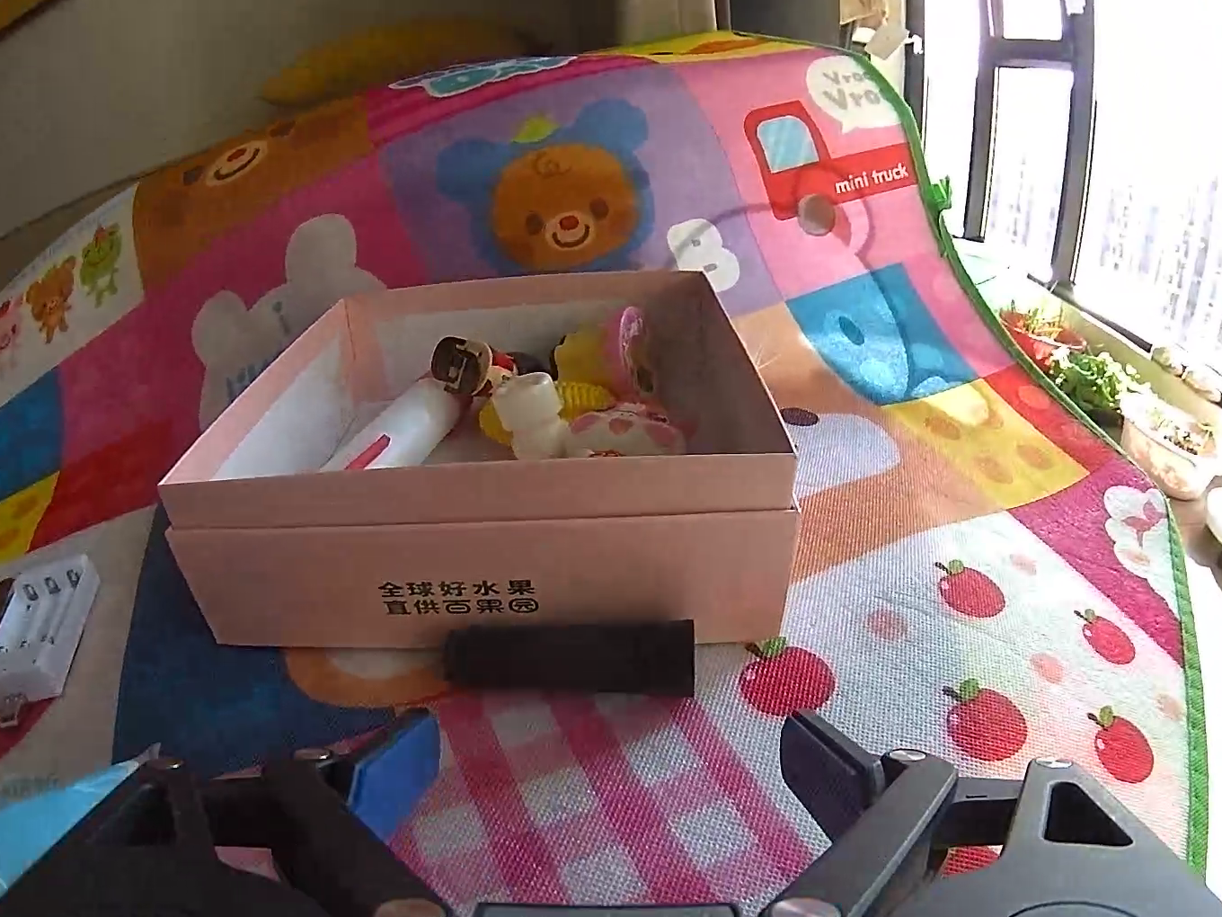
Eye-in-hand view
Q: Locate the pink box with one point.
A: column 500, row 574
Q: Compute the depth of the mat @ column 913, row 601 in camera coordinates. In millimetres, please. Just the number.
A: 223
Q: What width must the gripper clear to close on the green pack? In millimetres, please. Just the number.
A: no green pack visible
